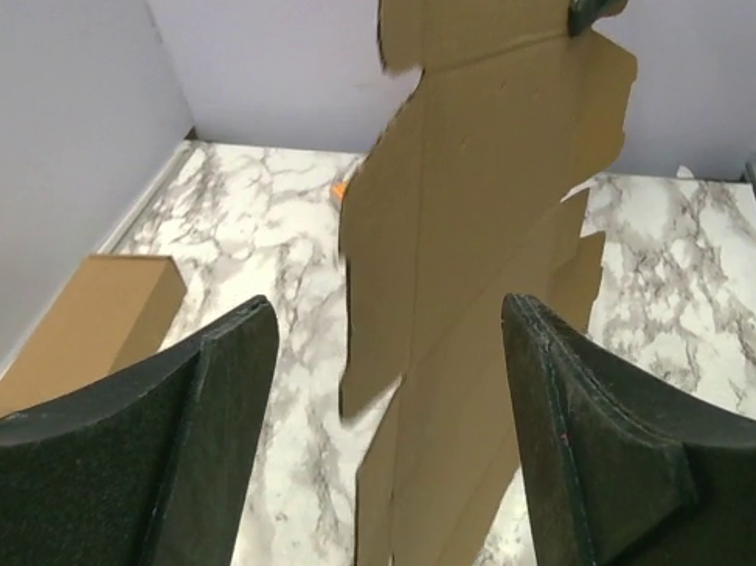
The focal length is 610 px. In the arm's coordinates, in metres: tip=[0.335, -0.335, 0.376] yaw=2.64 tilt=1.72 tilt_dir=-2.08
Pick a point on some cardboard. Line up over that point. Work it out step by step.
Cardboard: pixel (455, 217)
Spot straight below the gripper: (389, 308)
Error right in the image ≈ 0.018 m
Error up in the image ≈ 0.043 m
Image right, in the arm's axes = (cos(yaw), sin(yaw)) = (cos(2.64), sin(2.64)) = (-0.877, 0.481)
Image up, in the arm's axes = (-sin(yaw), cos(yaw)) = (-0.481, -0.877)
Move = error right × image right + error up × image up = 0.018 × (-0.877, 0.481) + 0.043 × (-0.481, -0.877) = (-0.036, -0.029) m
New position = tip + move = (0.335, -0.335) + (-0.036, -0.029) = (0.299, -0.364) m
Distance to move = √((-0.036)² + (-0.029)²) = 0.046 m
Lined up to begin with (within 0.02 m)? 0.046 ≥ 0.02, so no
